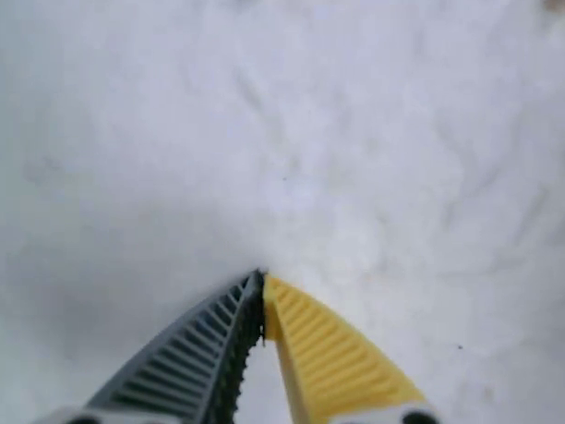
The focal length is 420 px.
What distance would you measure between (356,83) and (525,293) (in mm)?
77

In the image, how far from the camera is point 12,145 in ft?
0.379

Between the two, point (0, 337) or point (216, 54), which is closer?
point (216, 54)

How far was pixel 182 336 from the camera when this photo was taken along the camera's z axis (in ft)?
0.320

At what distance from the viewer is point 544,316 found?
0.397ft

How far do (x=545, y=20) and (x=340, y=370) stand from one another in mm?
96

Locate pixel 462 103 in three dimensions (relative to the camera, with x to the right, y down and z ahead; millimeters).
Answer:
(46, -28, 106)

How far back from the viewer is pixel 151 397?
3.20 inches

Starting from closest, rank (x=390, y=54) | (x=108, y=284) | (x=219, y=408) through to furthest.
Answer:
(x=219, y=408)
(x=390, y=54)
(x=108, y=284)

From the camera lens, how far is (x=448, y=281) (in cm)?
12.0

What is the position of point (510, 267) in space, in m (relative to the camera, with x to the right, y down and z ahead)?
(0.064, 0.016, 0.117)

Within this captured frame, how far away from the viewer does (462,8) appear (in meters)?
0.100

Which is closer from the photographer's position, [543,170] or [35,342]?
[543,170]

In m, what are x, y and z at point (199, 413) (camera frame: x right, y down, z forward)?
(-0.015, 0.037, 0.078)

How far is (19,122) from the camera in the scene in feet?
0.373

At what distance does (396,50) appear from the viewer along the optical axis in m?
0.104

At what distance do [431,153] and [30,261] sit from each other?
119 mm

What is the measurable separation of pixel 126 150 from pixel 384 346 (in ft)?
0.308

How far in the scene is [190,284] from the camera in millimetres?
124

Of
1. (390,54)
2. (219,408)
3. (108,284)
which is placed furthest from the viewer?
(108,284)

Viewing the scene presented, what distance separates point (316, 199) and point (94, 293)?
0.072 metres

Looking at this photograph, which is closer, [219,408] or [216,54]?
[219,408]

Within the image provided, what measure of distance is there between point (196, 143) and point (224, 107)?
0.49 inches
